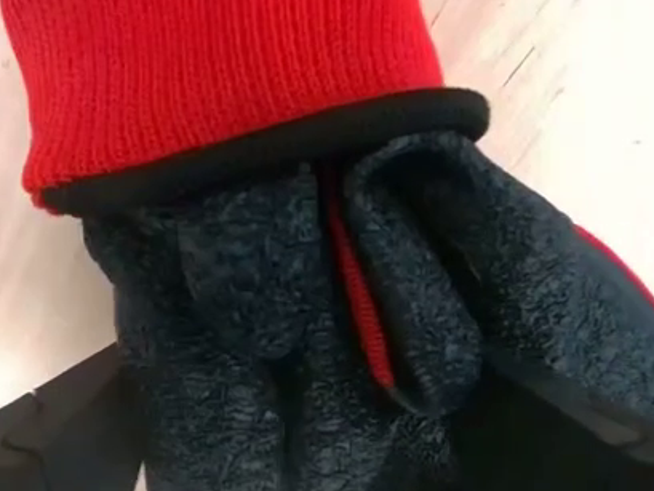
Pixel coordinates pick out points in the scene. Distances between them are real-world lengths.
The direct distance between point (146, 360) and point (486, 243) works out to 55 millimeters.
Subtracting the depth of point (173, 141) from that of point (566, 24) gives 58 millimeters.
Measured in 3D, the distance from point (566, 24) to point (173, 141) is 102 millimeters.
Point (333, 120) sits 72 millimeters from the camera.
